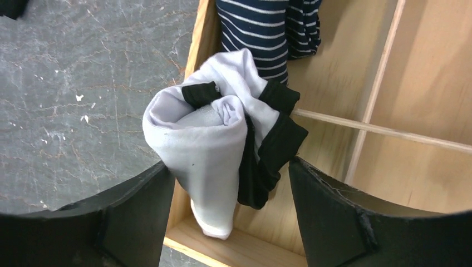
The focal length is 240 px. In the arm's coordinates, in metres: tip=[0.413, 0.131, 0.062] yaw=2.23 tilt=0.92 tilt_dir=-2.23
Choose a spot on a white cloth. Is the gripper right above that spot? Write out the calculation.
White cloth: at (195, 138)
Where the gripper would land: (232, 161)
Error right in the picture ≈ -0.006 m
Error up in the picture ≈ 0.015 m
Picture right, in the arm's axes = (cos(yaw), sin(yaw)) = (cos(2.23), sin(2.23)) = (-0.612, 0.790)
Picture up, in the arm's axes = (-sin(yaw), cos(yaw)) = (-0.790, -0.612)
Move = error right · picture right + error up · picture up = -0.006 · (-0.612, 0.790) + 0.015 · (-0.790, -0.612) = (-0.008, -0.014) m
Target = tip + move = (0.413, 0.131) + (-0.008, -0.014) = (0.405, 0.117) m
Length of the move = √((-0.008)² + (-0.014)²) = 0.016 m
Lined up (within 0.02 m)? 0.016 < 0.02, so yes
